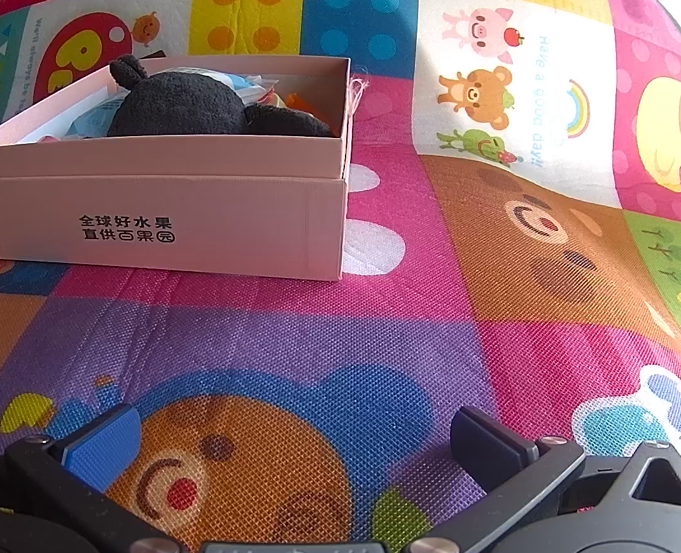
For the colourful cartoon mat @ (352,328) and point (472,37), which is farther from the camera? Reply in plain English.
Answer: Point (472,37), I'd say.
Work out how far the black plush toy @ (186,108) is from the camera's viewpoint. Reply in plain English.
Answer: Approximately 20.5 cm.
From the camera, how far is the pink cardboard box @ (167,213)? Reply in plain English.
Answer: Its depth is about 19.9 cm.
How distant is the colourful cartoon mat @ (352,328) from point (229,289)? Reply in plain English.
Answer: My estimate is 5.9 cm.
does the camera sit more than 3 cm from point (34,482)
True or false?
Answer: true
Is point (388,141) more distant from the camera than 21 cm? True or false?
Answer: true
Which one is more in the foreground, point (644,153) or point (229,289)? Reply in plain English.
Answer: I'd say point (229,289).
